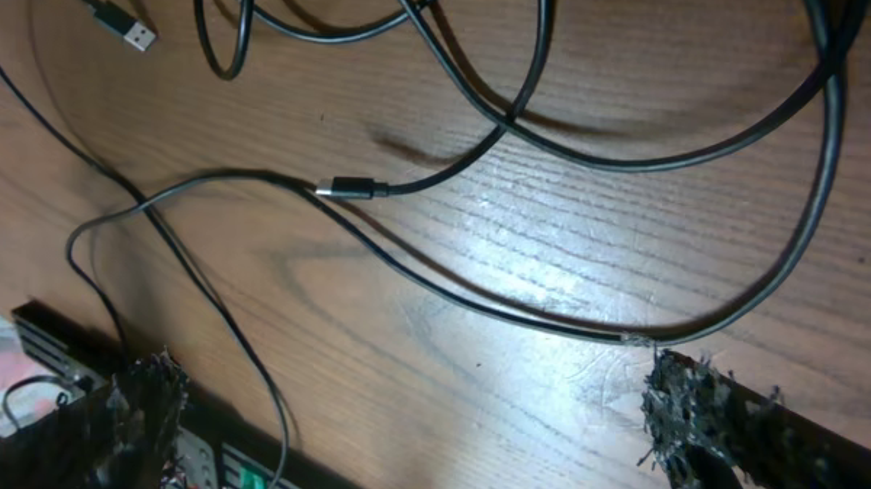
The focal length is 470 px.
<question>Would a leftward sideways sweep of the gripper, in the camera's view, be the direction that could clip the USB plug at x=125, y=28?</question>
<answer>Yes.</answer>
<question>If I crop the image to keep only what lies right of the gripper, will the USB plug at x=125, y=28 still be in the crop?</question>
<answer>No.</answer>
